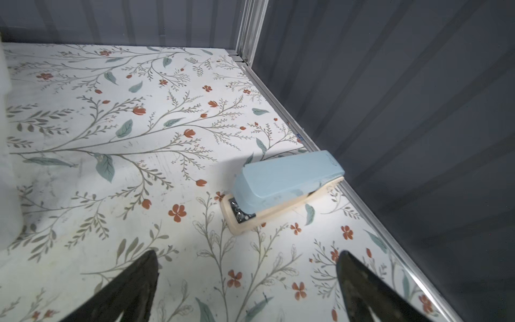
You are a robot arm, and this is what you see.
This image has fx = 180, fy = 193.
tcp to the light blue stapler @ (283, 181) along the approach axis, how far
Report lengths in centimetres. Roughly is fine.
That'd be 8 centimeters.
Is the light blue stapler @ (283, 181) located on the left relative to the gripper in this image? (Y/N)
N
